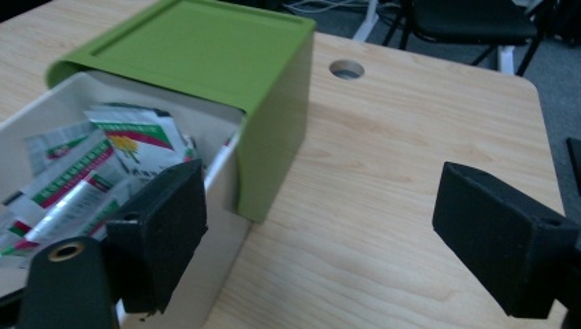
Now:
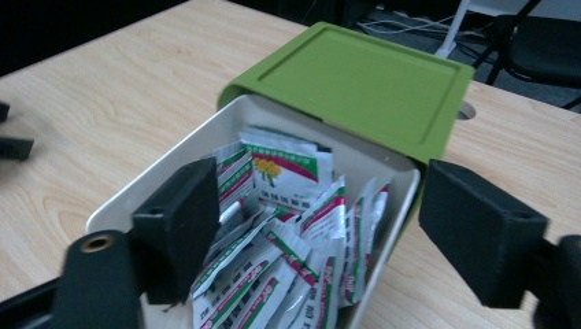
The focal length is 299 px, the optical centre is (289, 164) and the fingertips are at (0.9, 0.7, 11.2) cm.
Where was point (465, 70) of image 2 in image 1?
[307, 23]
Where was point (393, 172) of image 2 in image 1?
[234, 126]
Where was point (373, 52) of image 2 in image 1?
[225, 17]
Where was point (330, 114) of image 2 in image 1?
[161, 77]
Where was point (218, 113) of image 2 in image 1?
[50, 93]
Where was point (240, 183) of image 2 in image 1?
[97, 163]
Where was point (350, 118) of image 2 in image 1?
[179, 79]
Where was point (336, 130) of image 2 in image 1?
[173, 94]
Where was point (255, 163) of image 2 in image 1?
[112, 141]
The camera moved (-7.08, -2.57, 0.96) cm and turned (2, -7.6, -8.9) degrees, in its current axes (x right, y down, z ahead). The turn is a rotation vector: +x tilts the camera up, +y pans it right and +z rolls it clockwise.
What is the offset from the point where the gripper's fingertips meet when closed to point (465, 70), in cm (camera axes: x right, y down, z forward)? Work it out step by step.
Same point in image 1: (307, 23)
Lens distortion: small
With the camera's turn undone = (307, 23) rotated by (-2, 7.6, 8.9) degrees = (368, 40)
Parallax in x = 368 − 465 = -97 px
Pixels from centre = 368 − 289 = 79 px
Depth = (focal length × move right − pixels from centre × move ahead) ÷ parallax = (299 × (-7.08) − 79 × 0.96) ÷ (-97) = (-2116.92 − 75.84) ÷ (-97) = -2192.76 ÷ (-97) = 22.6 cm
Right of the camera = (x − centre x) × depth ÷ focal length = (465 − 289) × 22.6 ÷ 299 = 13.3 cm
Down from the camera = (y − centre y) × depth ÷ focal length = (70 − 164) × 22.6 ÷ 299 = -7.1 cm
From the fingertips = (right, down, depth) − fingertips = (13.3, -7.1, 22.6) − (0.9, 0.7, 11.2) = (12.4, -7.8, 11.4) cm
Between the fingers? no
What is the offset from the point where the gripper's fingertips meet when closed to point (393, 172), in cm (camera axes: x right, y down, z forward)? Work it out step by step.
Same point in image 1: (234, 126)
Lens distortion: small
With the camera's turn undone = (234, 126) rotated by (-2, 7.6, 8.9) degrees = (280, 132)
Parallax in x = 280 − 393 = -113 px
Pixels from centre = 280 − 289 = -9 px
Depth = (focal length × move right − pixels from centre × move ahead) ÷ parallax = (299 × (-7.08) − (-9) × 0.96) ÷ (-113) = (-2116.92 − (-8.64)) ÷ (-113) = -2108.28 ÷ (-113) = 18.7 cm
Right of the camera = (x − centre x) × depth ÷ focal length = (393 − 289) × 18.7 ÷ 299 = 6.5 cm
Down from the camera = (y − centre y) × depth ÷ focal length = (172 − 164) × 18.7 ÷ 299 = 0.5 cm
From the fingertips = (right, down, depth) − fingertips = (6.5, 0.5, 18.7) − (0.9, 0.7, 11.2) = (5.6, -0.2, 7.5) cm
Between the fingers? no
